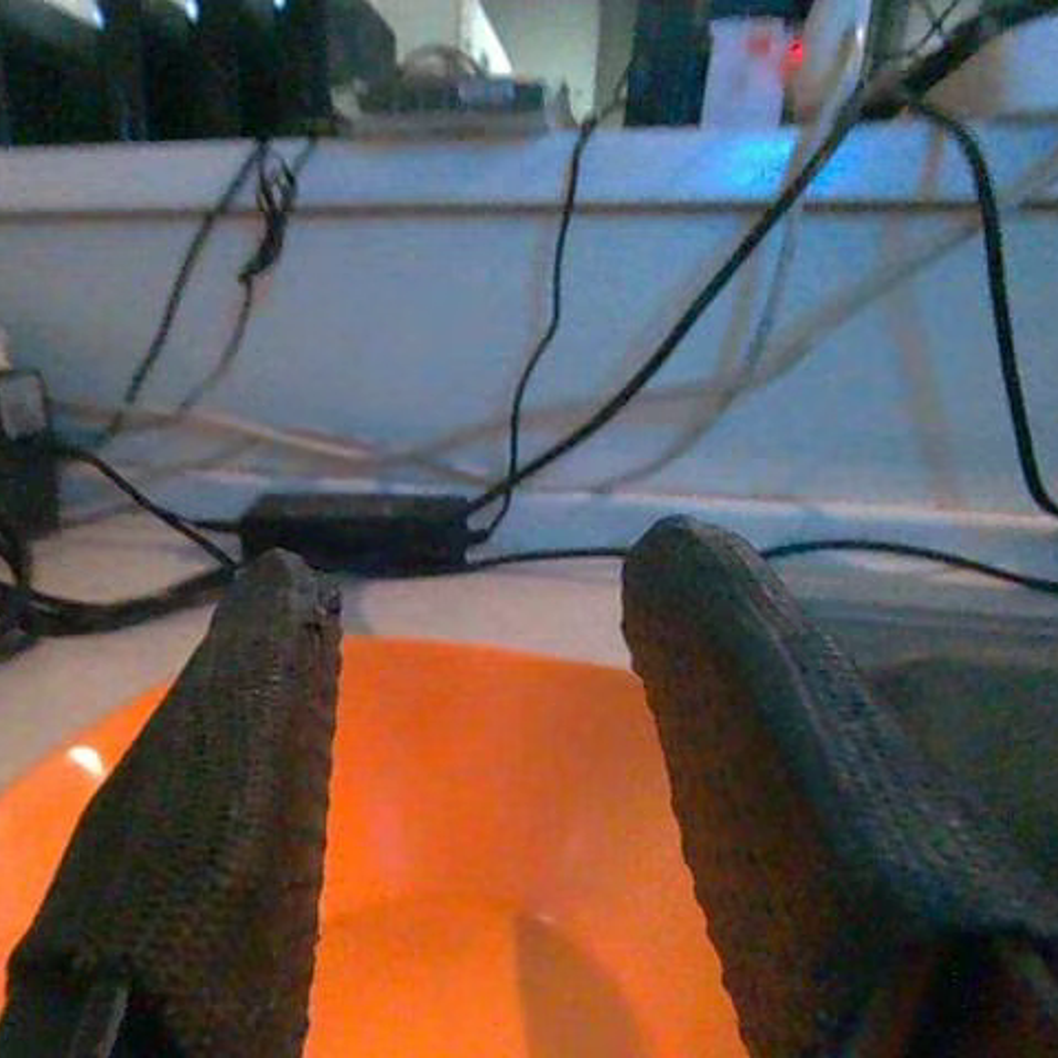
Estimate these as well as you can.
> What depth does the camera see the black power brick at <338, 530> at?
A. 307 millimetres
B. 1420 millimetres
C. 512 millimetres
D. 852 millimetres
C
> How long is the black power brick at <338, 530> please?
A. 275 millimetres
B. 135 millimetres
B
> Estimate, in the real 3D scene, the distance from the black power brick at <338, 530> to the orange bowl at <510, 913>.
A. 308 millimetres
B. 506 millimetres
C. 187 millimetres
A
